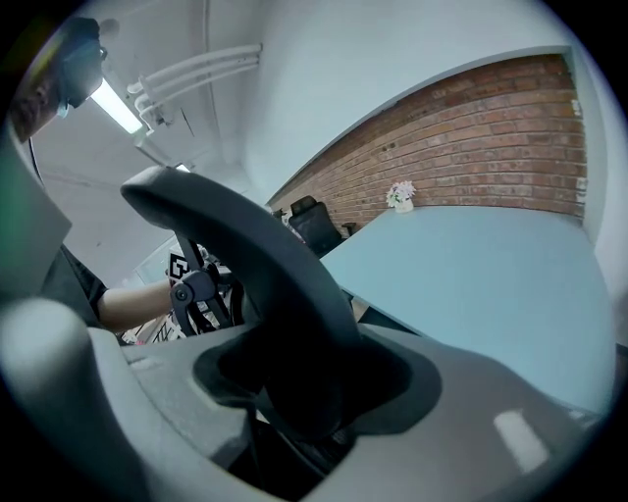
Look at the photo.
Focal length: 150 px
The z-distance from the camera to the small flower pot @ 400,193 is 2.7 ft.
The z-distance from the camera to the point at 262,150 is 7.2 ft.
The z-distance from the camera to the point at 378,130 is 2.6 ft.
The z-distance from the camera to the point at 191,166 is 8.3 ft.
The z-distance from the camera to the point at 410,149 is 2.3 ft.
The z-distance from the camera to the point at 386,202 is 3.6 ft.
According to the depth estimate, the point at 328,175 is 5.0 ft from the camera.
